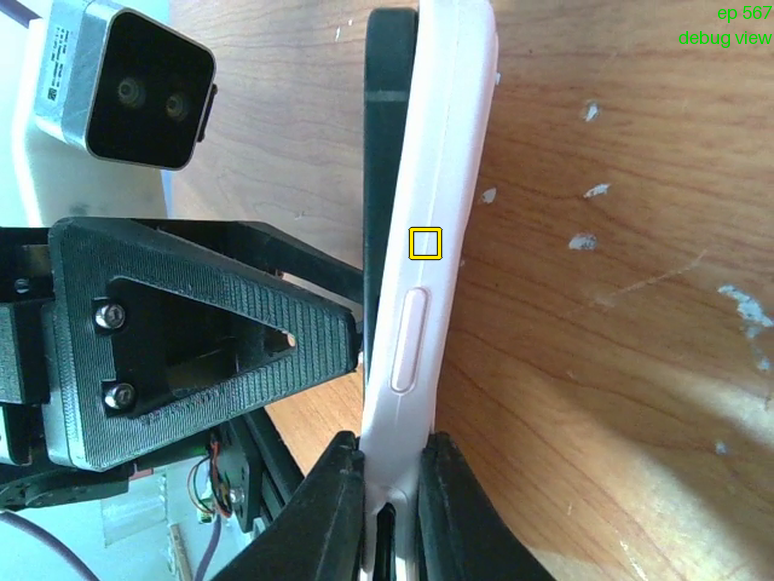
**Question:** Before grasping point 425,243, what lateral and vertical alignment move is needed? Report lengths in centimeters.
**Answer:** 0.5 cm right, then 4.4 cm up

